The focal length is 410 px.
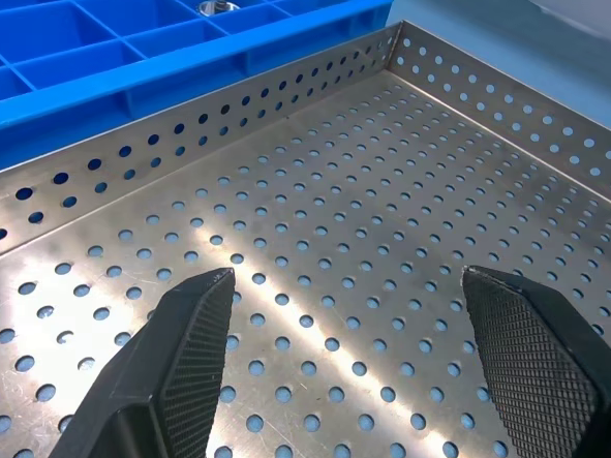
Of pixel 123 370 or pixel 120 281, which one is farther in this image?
pixel 120 281

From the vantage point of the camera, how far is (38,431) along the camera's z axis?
0.480ft

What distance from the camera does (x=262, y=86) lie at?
256mm

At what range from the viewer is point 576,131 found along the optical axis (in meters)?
0.297

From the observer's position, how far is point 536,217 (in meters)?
0.275

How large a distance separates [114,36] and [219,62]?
66 mm

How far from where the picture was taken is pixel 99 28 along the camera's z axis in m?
0.247

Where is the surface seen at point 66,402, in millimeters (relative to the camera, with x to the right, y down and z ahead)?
(-92, 67, 154)

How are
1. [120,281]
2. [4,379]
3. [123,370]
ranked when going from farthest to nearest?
[120,281]
[4,379]
[123,370]

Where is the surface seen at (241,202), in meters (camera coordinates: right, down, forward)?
(-0.037, -0.016, 0.236)

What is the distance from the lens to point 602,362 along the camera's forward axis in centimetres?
6.3

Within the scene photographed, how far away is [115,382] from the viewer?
61 millimetres

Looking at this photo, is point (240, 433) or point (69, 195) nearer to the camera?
point (240, 433)

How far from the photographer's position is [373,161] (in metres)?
0.281

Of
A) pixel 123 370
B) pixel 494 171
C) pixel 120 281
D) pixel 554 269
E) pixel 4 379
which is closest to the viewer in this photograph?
pixel 123 370

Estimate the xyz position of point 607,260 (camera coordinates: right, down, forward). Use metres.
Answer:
(0.193, 0.020, 0.261)

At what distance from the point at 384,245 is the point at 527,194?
0.129 metres

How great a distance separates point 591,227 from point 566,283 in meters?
0.065

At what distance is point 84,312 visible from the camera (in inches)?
7.03

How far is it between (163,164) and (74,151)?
53mm

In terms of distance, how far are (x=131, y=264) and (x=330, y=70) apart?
19.9cm

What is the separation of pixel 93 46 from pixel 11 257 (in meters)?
0.129

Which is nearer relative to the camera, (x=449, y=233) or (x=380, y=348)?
(x=380, y=348)
